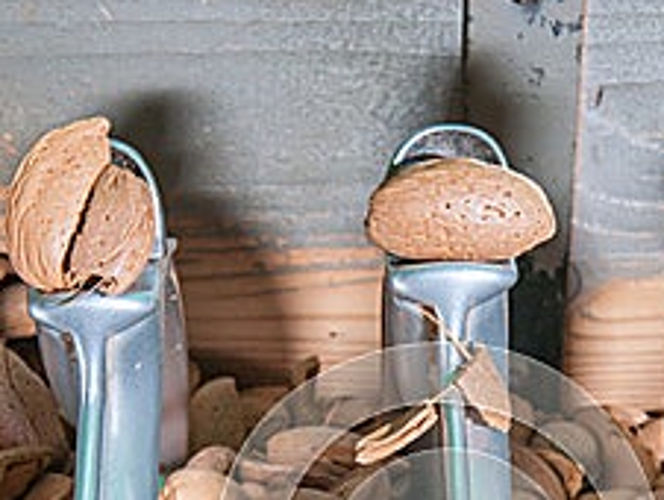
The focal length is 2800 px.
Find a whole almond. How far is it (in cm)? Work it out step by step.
Position in the image: (459, 213)
Edges: (368, 210), (553, 216)
Span in the image = sqrt((553 - 368)**2 + (216 - 210)**2) = 185 px
True span ~ 3.4 cm
Distance = focal length * true span / span in the image = 2800 * 3.4 / 185 = 51.5 cm
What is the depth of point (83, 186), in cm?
50.3
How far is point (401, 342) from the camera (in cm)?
52.6
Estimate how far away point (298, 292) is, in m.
0.624
